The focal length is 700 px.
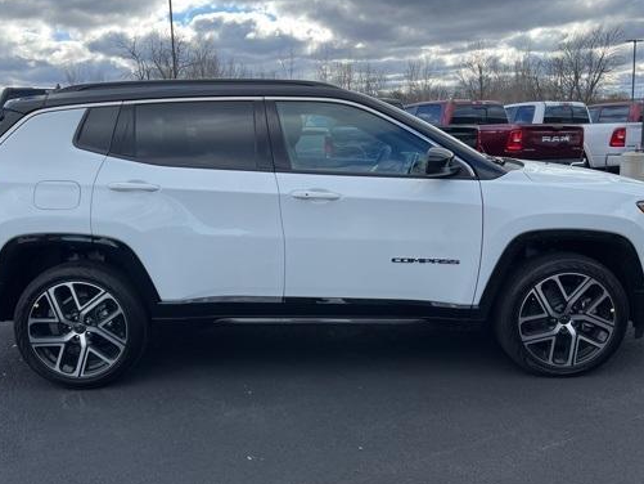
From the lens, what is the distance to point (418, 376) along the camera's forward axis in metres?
4.53

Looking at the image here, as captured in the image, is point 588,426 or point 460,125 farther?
point 460,125

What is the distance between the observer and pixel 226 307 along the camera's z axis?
14.0 ft

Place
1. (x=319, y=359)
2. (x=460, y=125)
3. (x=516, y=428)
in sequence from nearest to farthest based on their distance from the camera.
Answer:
(x=516, y=428), (x=319, y=359), (x=460, y=125)

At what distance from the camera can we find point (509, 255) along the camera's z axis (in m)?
4.26

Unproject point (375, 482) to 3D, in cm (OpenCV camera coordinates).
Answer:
(25, 112, 327)

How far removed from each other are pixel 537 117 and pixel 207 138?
1327cm

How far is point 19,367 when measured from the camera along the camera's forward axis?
4716 millimetres

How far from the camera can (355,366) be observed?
472 centimetres

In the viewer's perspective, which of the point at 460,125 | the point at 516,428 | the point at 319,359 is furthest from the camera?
the point at 460,125

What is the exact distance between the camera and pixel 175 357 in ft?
16.2

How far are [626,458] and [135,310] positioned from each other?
2.82m

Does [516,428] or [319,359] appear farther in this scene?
[319,359]

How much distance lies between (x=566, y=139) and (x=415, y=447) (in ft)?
34.0

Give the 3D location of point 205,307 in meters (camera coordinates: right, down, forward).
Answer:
(-0.72, 0.40, 4.28)

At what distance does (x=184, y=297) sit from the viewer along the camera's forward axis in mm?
4263

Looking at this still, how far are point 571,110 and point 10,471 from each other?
15.8 m

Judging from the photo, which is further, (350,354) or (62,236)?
(350,354)

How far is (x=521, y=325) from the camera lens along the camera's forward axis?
4376mm

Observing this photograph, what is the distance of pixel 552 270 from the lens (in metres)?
4.29

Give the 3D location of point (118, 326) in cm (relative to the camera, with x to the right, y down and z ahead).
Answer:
(-126, 52, 433)

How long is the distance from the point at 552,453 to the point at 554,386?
0.88 meters

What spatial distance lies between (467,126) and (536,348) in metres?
9.13
